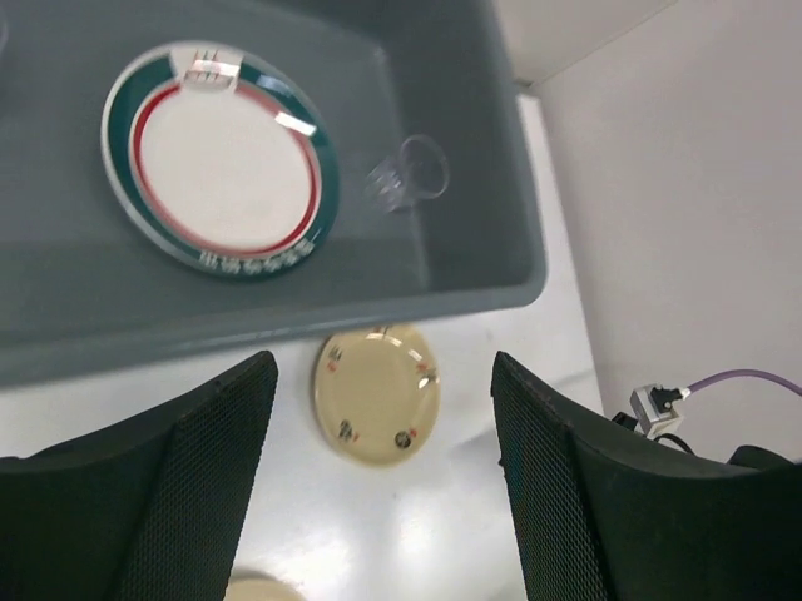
Q: Does the end effector have to travel left to line up with the patterned plate at <218, 153>?
A) No B) Yes
A: B
Q: Does the cream plate at <377, 378> appear on the left or right relative to the tool tip?
A) left B) right
A: A
Q: Is the patterned plate at <218, 153> still farther away than 40 cm along the line the tool tip is pointing?
A) No B) Yes
A: A
Q: The cream plate at <377, 378> — how far ahead of the fingertips along the approach axis?
A) 18 cm B) 35 cm C) 9 cm
A: A
